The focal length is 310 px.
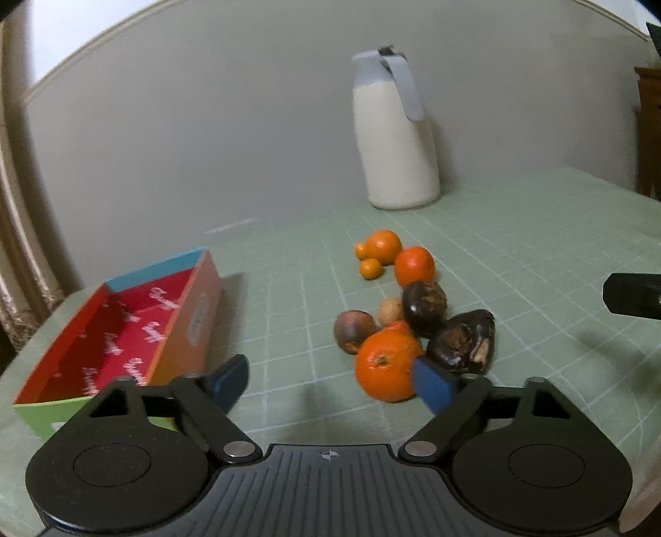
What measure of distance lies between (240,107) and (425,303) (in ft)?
1.685

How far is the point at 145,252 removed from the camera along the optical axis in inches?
23.49

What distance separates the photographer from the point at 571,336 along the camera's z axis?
18.3 centimetres

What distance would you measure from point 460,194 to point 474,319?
1.521 ft

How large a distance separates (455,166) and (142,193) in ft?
2.173

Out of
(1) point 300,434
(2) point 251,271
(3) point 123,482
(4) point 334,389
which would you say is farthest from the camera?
(2) point 251,271

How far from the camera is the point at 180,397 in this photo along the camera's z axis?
0.270 feet

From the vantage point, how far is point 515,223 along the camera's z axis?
395 millimetres

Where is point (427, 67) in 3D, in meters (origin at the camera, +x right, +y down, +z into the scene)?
(0.197, -0.442, 0.491)

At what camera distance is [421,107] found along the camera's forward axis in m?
0.372

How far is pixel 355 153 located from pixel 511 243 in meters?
0.350

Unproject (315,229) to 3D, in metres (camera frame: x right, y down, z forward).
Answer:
(-0.024, -0.097, 0.528)

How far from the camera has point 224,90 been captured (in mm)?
482

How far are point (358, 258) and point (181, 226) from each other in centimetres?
40.6

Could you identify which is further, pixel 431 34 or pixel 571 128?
pixel 571 128

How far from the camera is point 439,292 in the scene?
0.730 feet

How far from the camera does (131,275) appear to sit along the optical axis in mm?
348

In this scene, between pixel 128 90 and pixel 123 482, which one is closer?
pixel 123 482

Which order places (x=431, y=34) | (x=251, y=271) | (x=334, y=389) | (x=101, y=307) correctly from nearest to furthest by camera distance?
(x=334, y=389), (x=101, y=307), (x=251, y=271), (x=431, y=34)

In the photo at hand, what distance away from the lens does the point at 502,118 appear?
542 millimetres

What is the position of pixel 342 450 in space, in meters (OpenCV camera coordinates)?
(0.003, 0.037, 0.062)

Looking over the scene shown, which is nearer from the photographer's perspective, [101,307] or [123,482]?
[123,482]

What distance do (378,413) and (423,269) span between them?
0.141 meters
